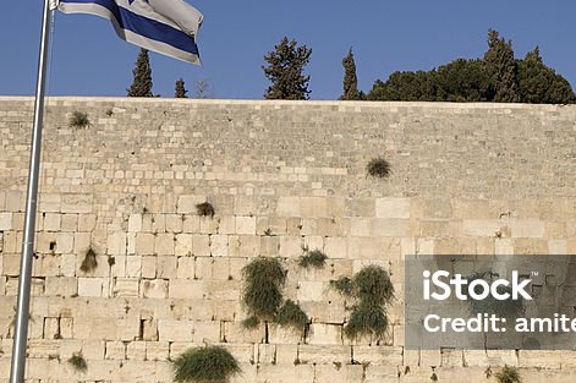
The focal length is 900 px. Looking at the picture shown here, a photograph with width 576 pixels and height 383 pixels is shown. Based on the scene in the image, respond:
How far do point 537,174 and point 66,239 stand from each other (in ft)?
29.8

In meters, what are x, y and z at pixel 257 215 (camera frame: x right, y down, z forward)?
(-0.58, 0.46, 17.14)

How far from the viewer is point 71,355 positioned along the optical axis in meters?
16.5

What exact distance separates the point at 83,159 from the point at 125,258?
6.99 feet

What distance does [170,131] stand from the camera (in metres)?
17.5

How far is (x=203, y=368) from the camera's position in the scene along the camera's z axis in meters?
16.2

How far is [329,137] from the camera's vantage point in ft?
57.4

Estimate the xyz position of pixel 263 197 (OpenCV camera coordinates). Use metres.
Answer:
(-0.47, 0.11, 17.23)

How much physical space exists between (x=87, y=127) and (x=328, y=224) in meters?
5.05

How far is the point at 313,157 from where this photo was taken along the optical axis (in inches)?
685

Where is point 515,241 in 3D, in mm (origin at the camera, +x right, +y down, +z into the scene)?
(4294, 943, 17048)

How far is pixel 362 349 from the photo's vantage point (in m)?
16.5

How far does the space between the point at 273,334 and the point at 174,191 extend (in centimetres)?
331

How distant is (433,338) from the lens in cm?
1661

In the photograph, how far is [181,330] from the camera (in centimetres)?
1661

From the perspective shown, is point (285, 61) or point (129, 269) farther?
point (285, 61)

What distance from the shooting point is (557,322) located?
1669 cm

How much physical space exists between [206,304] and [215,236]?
1273 millimetres

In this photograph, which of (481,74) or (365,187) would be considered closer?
(365,187)

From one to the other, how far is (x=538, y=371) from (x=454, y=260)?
249cm

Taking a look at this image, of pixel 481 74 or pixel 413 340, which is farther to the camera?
pixel 481 74
